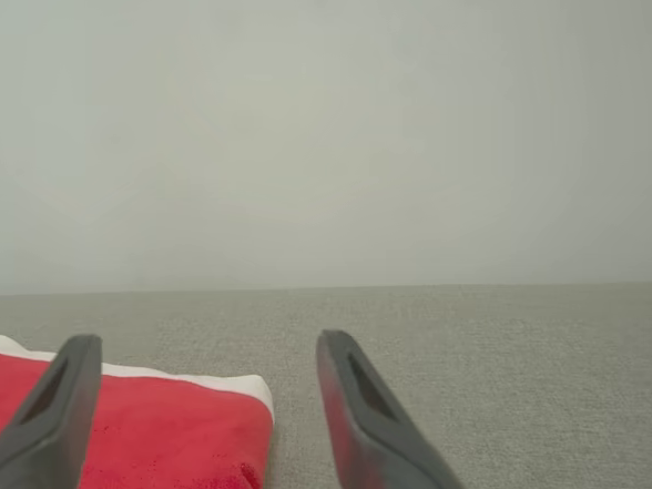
Q1. How far does the camera sit from point <628, 394>? Round it. Tell me briefly.
A1. 26 cm, roughly.

Q2. How far from point <628, 394> is point <632, 325>? Round it. Tell me briefly.
A2. Somewhere around 7 cm.

Q3. Measure how much further back point <632, 325> is relative to point <587, 452>. Round it. Tell me briefly.
A3. About 9 cm further away.

